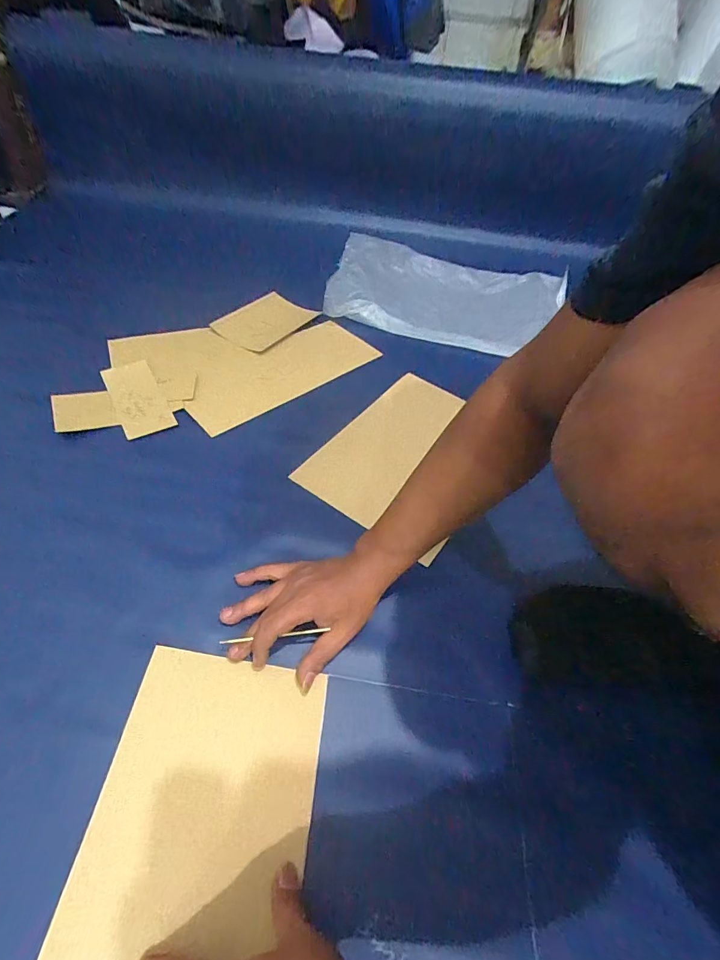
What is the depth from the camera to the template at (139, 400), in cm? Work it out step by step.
Edge pixels: (126, 364), (151, 435)
Real size across the line of sight ≈ 11.0 cm
Size in the image = √((151 − 126)² + (435 − 364)²) = 75 px
Focal length ≈ 410 px
Depth = focal length × real size ÷ size in the image = 410 × 11.0 ÷ 75 = 60.1 cm
